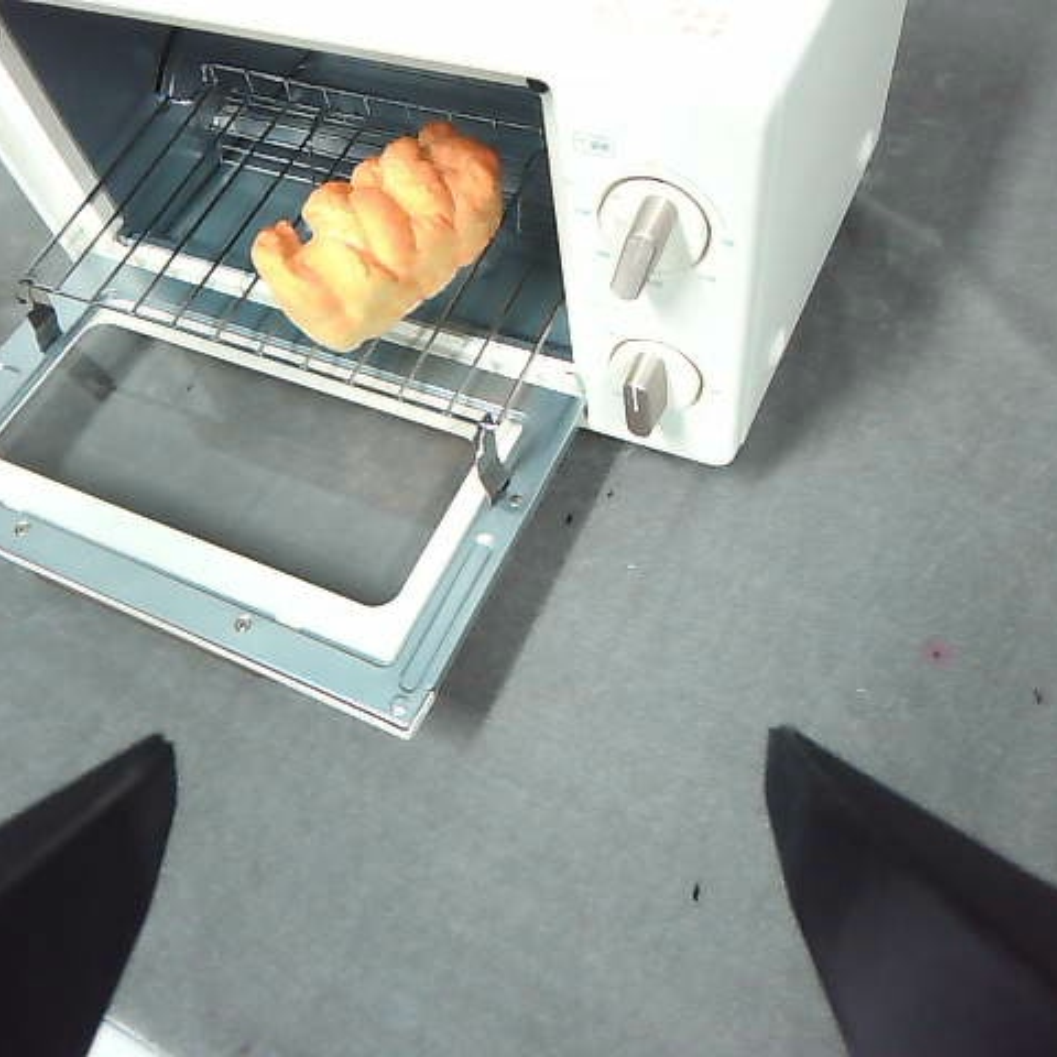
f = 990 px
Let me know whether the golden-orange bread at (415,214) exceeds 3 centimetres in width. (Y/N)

Y

